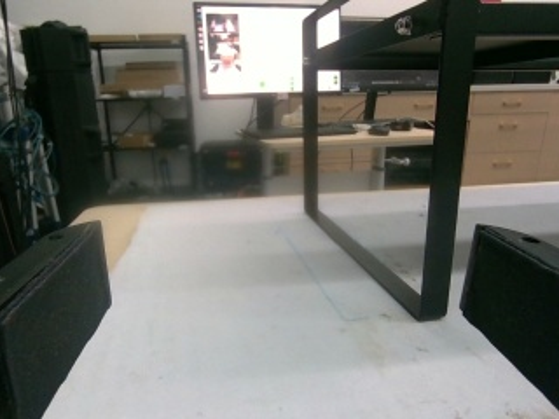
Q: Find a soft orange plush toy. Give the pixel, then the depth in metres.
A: I can't answer that: there isn't a soft orange plush toy in the photo.
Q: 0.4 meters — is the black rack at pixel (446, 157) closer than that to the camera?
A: Yes.
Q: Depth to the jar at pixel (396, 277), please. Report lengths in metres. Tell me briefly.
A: I don't see a jar.
